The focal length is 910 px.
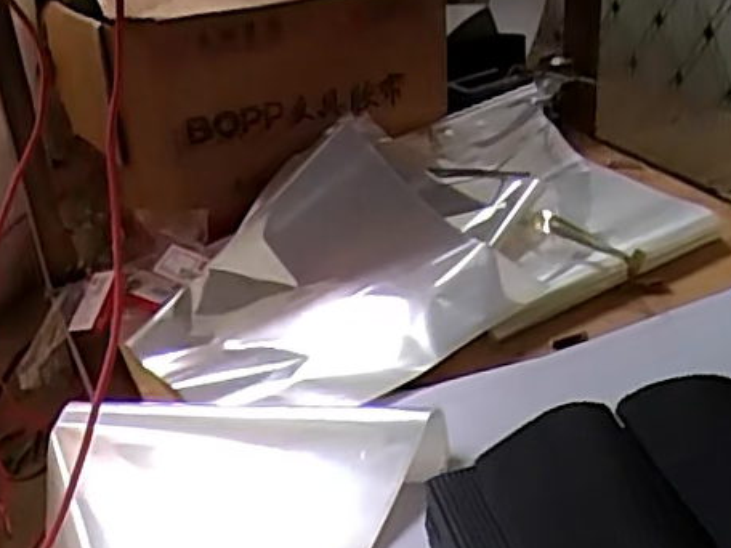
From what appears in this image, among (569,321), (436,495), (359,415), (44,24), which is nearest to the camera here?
(436,495)

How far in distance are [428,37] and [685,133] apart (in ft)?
1.911

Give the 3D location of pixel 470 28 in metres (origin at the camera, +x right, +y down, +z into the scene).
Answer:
(0.163, -0.381, 1.413)

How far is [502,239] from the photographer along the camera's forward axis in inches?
35.64

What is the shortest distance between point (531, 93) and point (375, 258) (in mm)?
343

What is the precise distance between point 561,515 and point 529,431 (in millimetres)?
47

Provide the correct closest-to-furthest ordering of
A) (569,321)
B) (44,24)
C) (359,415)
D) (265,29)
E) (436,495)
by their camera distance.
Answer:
(436,495) → (359,415) → (569,321) → (265,29) → (44,24)

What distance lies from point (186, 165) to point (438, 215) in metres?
0.325

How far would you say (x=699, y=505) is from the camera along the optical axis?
47.5 centimetres

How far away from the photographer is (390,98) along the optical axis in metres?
1.006

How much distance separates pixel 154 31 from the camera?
95.3cm

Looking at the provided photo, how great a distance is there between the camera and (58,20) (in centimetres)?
102.6

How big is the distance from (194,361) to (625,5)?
3.392 ft

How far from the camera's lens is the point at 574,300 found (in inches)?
33.73

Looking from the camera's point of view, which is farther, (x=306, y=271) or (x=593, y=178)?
(x=593, y=178)

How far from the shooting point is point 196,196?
42.35 inches

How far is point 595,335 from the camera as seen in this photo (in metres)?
0.809

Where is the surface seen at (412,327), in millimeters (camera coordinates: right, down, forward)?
(42, 48, 811)

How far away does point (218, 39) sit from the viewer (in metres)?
0.954

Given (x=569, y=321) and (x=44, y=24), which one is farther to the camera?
(x=44, y=24)

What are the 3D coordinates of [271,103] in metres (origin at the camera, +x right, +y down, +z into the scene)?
(-0.103, -0.188, 1.003)

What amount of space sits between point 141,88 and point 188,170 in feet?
0.358
